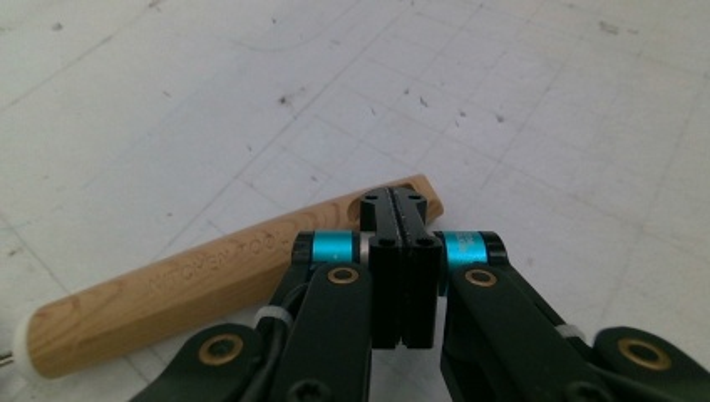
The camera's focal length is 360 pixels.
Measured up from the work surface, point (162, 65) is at 0.0 inches.
